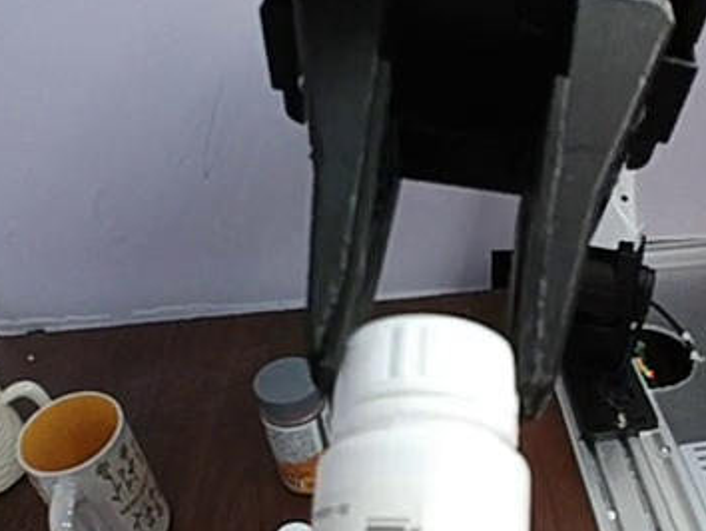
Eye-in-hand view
Would you say the spot at (238, 474) sits under 78 centimetres away from the camera?
yes
I'm wondering how far the spot at (433, 260) is from the spot at (463, 252). [cm] Roughly is fine. Don't use digits.
four centimetres
Next, the distance between the spot at (517, 46) and the spot at (156, 446). [cm] Roughly is fine. Don't use digits.
fifty-six centimetres
